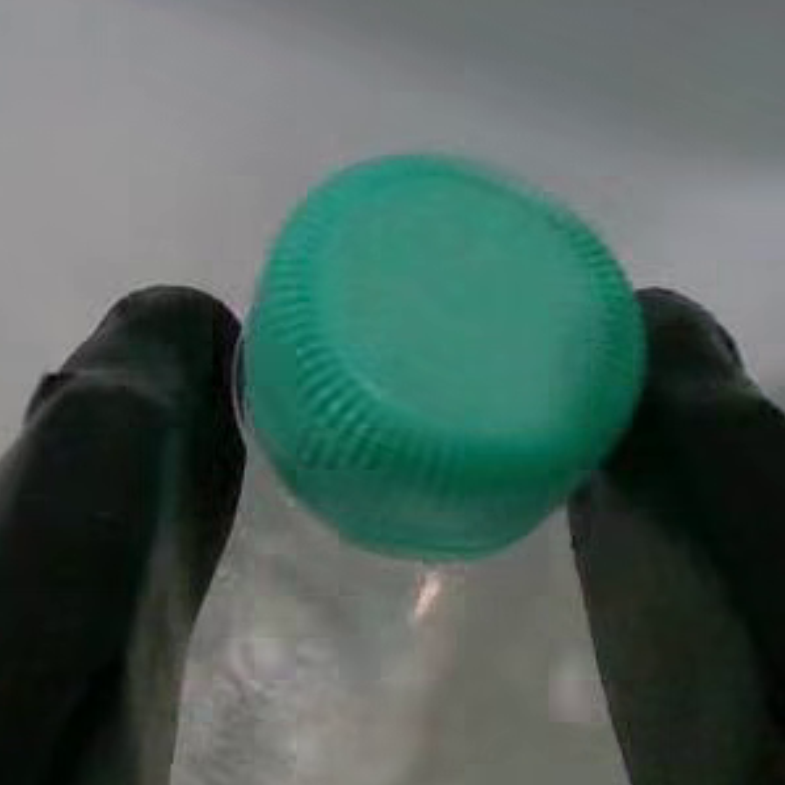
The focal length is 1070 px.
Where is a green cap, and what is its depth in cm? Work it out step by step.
Pixel: (445, 347)
Endpoints: (281, 230), (582, 476)
Apparent size = sqrt((582 - 281)^2 + (476 - 230)^2) = 389 px
True size ≈ 2.9 cm
Depth = focal length * true size / apparent size = 1070 * 2.9 / 389 = 8.0 cm
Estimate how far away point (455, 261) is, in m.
0.08
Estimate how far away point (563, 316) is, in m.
0.08
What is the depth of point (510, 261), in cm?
8.1
